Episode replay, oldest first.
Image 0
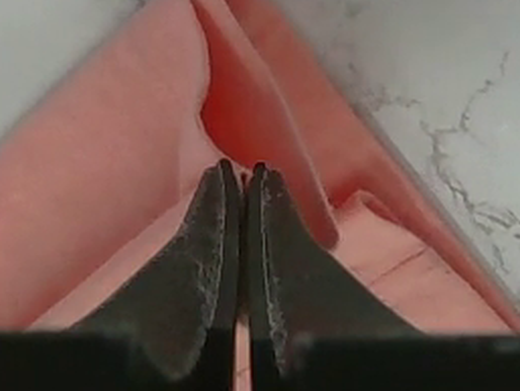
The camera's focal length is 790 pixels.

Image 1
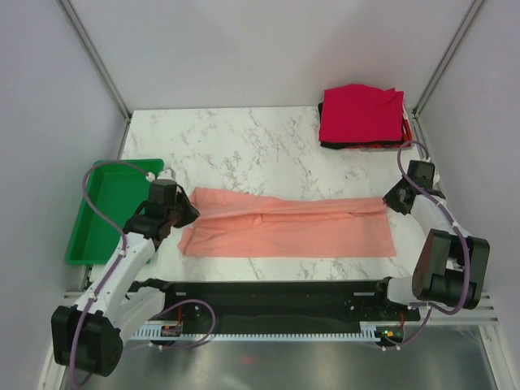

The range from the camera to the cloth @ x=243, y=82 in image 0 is 0.18 metres.
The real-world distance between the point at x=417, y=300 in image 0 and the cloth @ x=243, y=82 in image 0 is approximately 0.07 metres.
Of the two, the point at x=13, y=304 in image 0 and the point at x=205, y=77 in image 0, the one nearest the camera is the point at x=205, y=77 in image 0.
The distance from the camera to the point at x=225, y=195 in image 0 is 0.13 metres.
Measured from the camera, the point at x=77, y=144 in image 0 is 0.21 metres away.
